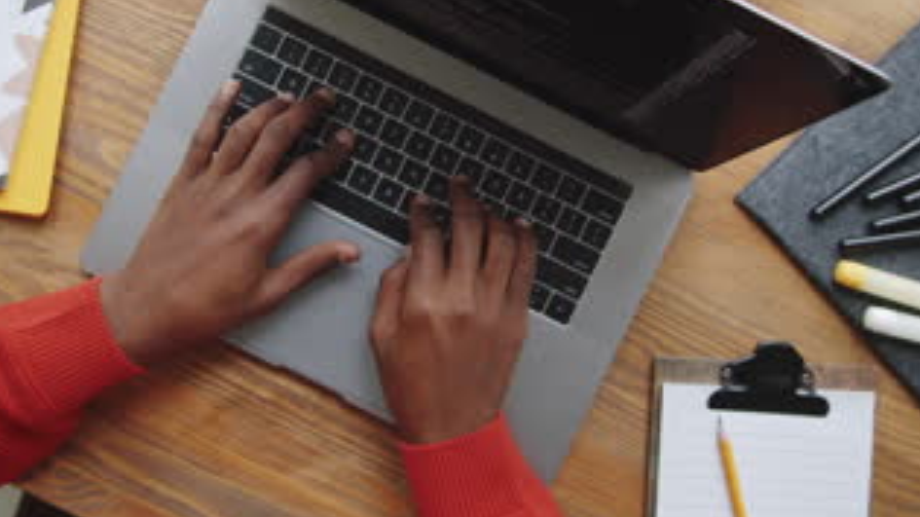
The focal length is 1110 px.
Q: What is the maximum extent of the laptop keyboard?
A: ~27.0 centimeters
